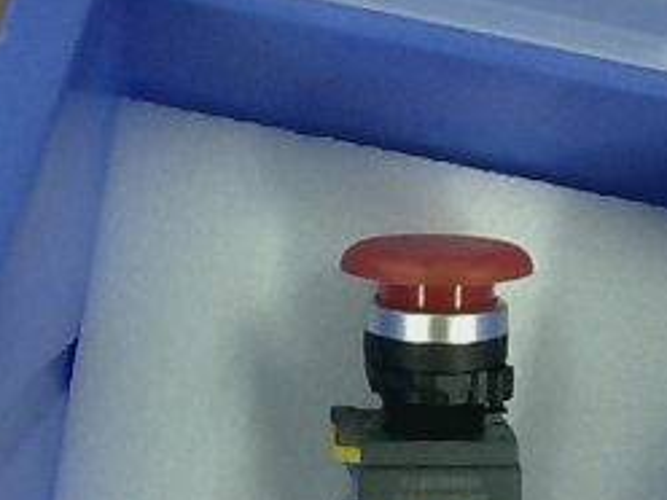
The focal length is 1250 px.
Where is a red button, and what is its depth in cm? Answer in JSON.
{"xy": [423, 272], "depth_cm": 23.7}
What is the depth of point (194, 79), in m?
0.25
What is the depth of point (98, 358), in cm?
26.7
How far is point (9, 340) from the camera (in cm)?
18.7
